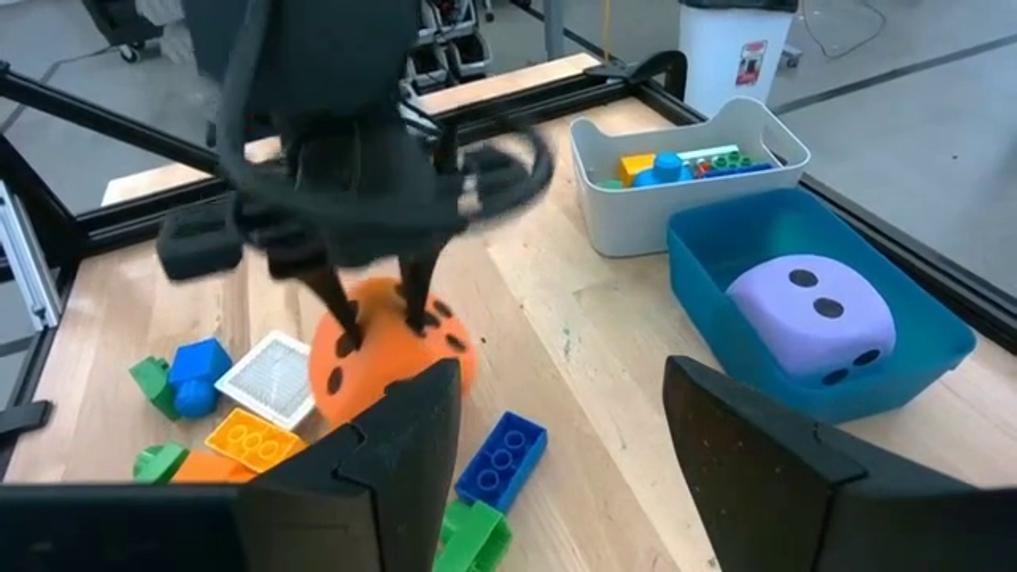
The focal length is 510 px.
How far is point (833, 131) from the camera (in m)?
2.158
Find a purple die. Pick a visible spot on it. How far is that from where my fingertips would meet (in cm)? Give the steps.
Where the fingertips would meet: at (560, 375), depth ≈ 10.9 cm
Purple die: at (814, 309), depth ≈ 31.2 cm
Ahead = object depth − fingertip depth = 31.2 − 10.9 = 20.3 cm
Right of the fingertips ≈ 17.6 cm
Down from the fingertips ≈ -0.6 cm
Straight-line distance = √(ahead² + right² + down²) = √(20.3² + 17.6² + (-0.6)²) = 26.9 cm
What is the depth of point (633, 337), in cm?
41.7
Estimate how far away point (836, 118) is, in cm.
222.6
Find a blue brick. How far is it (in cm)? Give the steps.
Location: (493, 479)
Opposite edges: (480, 449), (526, 478)
Size in pixels = √((526 − 480)² + (478 − 449)²) = 54 px
True size ≈ 3.5 cm
Distance from the camera = focal length × true size ÷ size in pixels = 510 × 3.5 ÷ 54 = 33.1 cm
